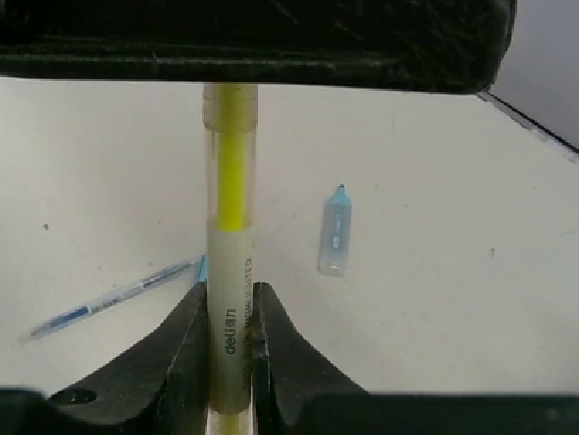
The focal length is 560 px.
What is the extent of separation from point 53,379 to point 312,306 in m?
0.210

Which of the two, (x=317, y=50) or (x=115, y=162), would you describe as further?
(x=115, y=162)

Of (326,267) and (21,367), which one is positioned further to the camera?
(326,267)

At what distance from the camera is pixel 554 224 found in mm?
548

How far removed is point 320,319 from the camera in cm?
45.6

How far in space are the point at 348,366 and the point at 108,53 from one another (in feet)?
1.263

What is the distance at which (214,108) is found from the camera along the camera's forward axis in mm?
99

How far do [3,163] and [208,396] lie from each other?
1.636ft

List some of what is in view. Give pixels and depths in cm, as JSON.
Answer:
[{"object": "blue cap", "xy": [334, 234], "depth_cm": 49.9}]

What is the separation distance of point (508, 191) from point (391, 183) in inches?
4.70

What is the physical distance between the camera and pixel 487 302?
1.582ft

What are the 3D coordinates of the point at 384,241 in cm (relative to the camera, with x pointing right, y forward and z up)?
(8.6, 51.5, -2.2)

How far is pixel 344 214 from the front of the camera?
517mm

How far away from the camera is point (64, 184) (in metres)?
0.523

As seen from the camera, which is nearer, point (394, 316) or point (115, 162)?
point (394, 316)

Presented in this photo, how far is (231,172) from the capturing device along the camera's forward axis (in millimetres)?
103

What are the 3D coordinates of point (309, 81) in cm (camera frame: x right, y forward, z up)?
(0.3, 7.9, 1.9)

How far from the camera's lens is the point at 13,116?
0.578 m
